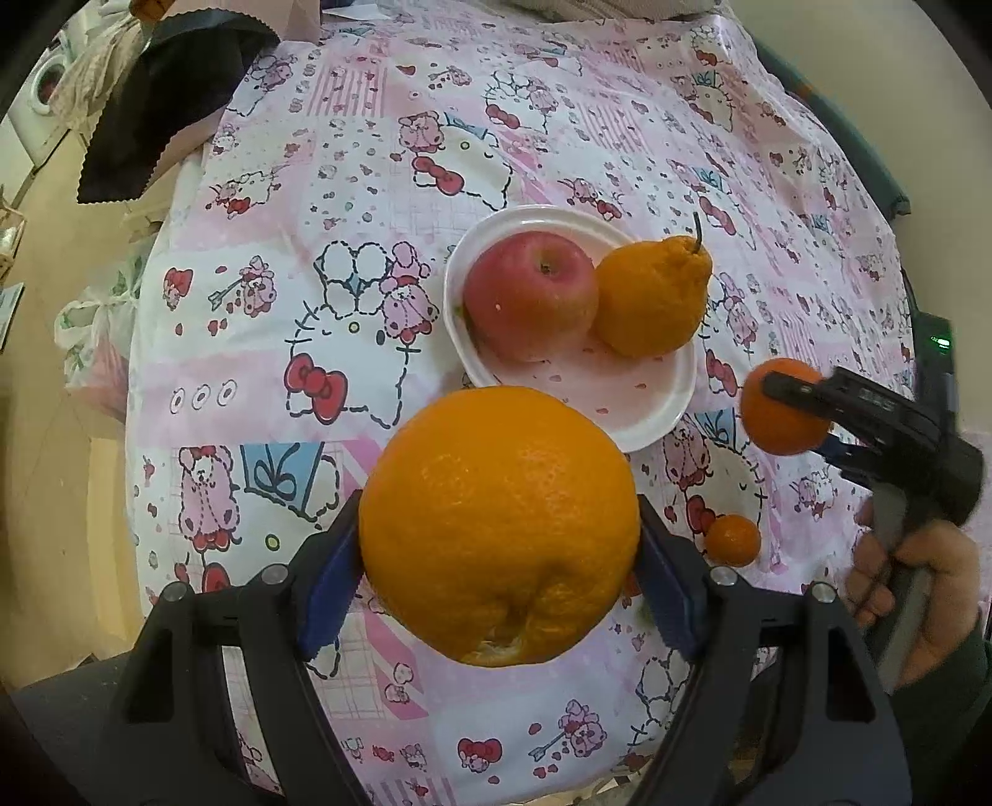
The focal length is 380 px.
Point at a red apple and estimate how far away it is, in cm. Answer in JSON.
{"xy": [532, 292], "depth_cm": 20.0}
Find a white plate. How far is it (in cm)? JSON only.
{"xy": [635, 398], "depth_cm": 26.8}
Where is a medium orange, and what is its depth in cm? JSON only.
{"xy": [501, 521], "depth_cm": 7.8}
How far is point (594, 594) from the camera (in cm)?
8.1
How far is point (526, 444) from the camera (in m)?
0.088
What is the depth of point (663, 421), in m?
0.246
